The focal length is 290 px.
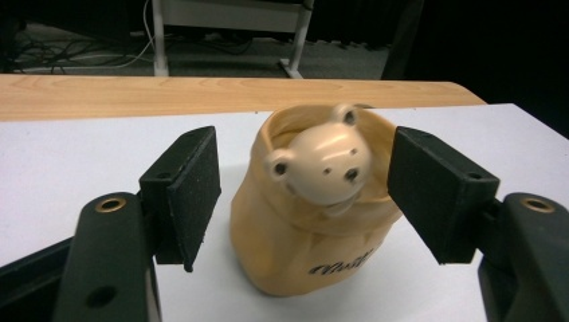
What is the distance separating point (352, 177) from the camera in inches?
3.50

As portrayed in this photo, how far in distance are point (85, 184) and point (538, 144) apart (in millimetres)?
457

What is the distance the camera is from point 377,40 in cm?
234.6

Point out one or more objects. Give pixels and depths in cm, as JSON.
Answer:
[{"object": "pouch", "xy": [302, 242], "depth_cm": 12.0}]

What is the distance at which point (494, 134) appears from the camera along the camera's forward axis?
0.340 metres

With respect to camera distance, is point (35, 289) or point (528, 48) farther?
point (528, 48)

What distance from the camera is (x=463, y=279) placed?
18.5 cm

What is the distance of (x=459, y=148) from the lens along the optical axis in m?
0.301

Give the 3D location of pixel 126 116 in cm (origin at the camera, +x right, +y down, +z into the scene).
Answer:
(-14.0, -4.0, 25.8)

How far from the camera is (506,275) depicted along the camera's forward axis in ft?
0.209

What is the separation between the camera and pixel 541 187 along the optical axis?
0.279 metres

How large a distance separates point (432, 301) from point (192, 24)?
1.588 metres

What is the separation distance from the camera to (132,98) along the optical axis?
27.8 centimetres

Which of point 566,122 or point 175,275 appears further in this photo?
point 566,122

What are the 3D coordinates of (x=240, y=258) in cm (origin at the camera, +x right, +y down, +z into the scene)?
(-2.2, 5.0, 15.0)

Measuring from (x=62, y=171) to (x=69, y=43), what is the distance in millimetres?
1815

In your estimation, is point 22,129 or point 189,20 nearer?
point 22,129

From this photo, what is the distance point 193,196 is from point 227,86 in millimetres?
267
